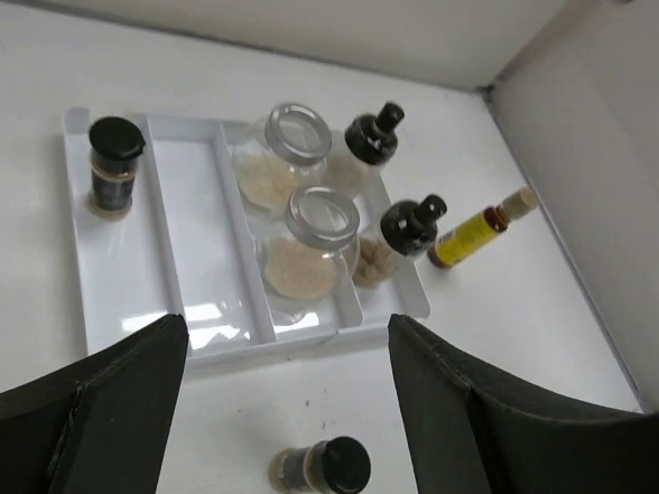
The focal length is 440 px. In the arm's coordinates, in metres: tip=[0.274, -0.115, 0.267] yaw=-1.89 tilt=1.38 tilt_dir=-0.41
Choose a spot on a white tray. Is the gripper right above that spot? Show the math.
White tray: pixel (179, 257)
Where the gripper would land: (160, 427)
Gap right in the picture ≈ -0.003 m
Gap up in the picture ≈ 0.161 m
Picture right, in the arm's axes = (cos(yaw), sin(yaw)) = (cos(-1.89), sin(-1.89)) = (-0.314, -0.949)
Picture up, in the arm's axes = (-sin(yaw), cos(yaw)) = (0.949, -0.314)
Move = gap right × picture right + gap up × picture up = -0.003 × (-0.314, -0.949) + 0.161 × (0.949, -0.314) = (0.154, -0.048) m
Target = tip + move = (0.274, -0.115) + (0.154, -0.048) = (0.428, -0.163) m
Length of the move = √(0.154² + (-0.048)²) = 0.161 m
Lined up (within 0.02 m)? 0.161 ≥ 0.02, so no
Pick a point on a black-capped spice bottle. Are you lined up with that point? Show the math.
Black-capped spice bottle: pixel (117, 140)
Where the gripper would land: (160, 427)
Gap right in the picture ≈ -0.076 m
Gap up in the picture ≈ 0.195 m
Picture right, in the arm's axes = (cos(yaw), sin(yaw)) = (cos(-1.89), sin(-1.89)) = (-0.314, -0.949)
Picture up, in the arm's axes = (-sin(yaw), cos(yaw)) = (0.949, -0.314)
Move = gap right × picture right + gap up × picture up = -0.076 × (-0.314, -0.949) + 0.195 × (0.949, -0.314) = (0.209, 0.011) m
Target = tip + move = (0.274, -0.115) + (0.209, 0.011) = (0.483, -0.104) m
Length of the move = √(0.209² + 0.011²) = 0.209 m
Lined up (within 0.02 m)? 0.209 ≥ 0.02, so no
